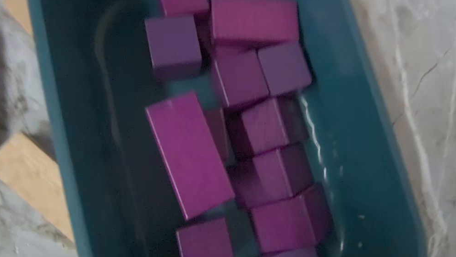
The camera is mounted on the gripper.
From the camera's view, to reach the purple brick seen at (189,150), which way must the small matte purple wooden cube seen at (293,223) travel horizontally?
Left

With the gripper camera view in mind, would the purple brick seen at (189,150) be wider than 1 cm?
Yep

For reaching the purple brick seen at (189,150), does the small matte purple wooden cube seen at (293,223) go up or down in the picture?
Up

